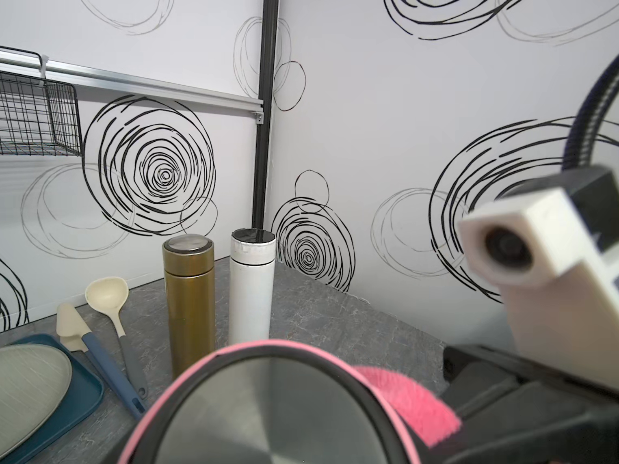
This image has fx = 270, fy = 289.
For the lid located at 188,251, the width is 0.060 m.
